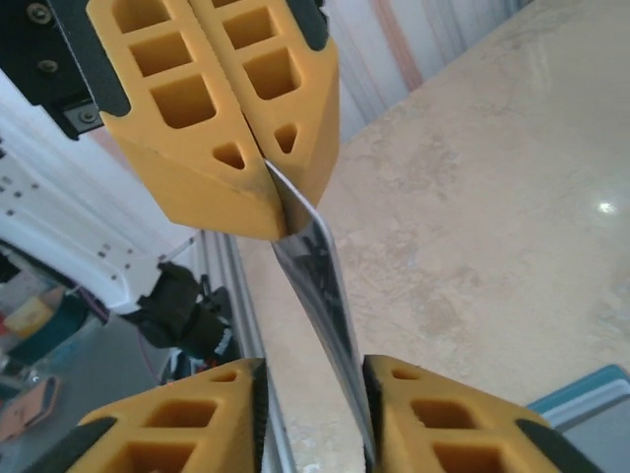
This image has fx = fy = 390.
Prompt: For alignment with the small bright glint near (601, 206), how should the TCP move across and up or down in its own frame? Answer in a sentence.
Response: Move 27.9 cm right and 7.3 cm down.

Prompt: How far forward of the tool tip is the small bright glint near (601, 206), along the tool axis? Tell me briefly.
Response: 28.3 cm forward.

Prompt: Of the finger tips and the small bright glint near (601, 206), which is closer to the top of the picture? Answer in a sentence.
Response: The small bright glint near (601, 206) is closer to the top edge than the finger tips.

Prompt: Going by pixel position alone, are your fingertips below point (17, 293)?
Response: Yes.

